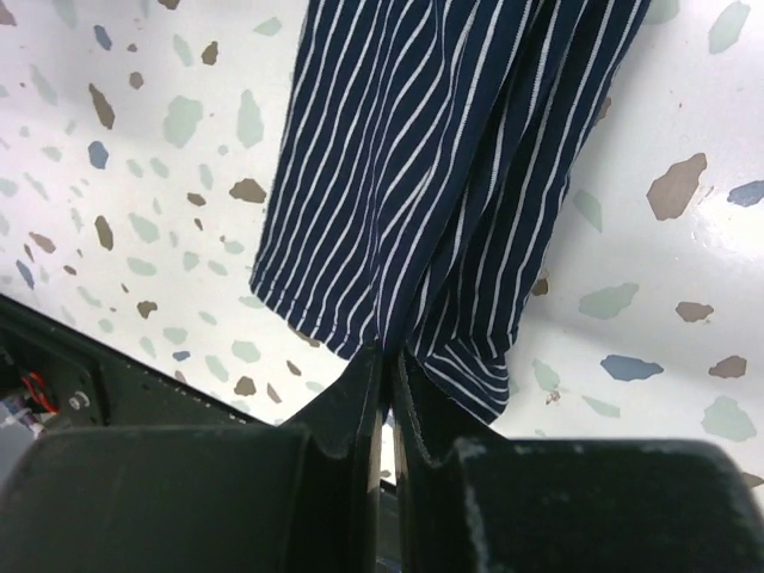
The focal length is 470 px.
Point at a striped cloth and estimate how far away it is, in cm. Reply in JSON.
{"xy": [442, 118], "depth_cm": 13.4}
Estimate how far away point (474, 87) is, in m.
0.121
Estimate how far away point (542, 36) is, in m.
0.117
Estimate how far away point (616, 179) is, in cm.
14.3
